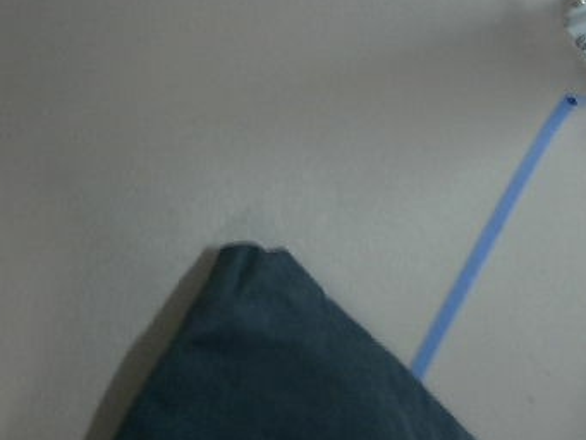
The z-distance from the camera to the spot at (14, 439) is 26.1 cm.
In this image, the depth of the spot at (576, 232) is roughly 47.2 cm.
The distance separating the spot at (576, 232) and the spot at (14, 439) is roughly 33.9 cm.
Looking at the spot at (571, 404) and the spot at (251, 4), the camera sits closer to the spot at (251, 4).
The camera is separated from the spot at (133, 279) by 30.1 cm.
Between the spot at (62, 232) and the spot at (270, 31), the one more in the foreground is the spot at (62, 232).
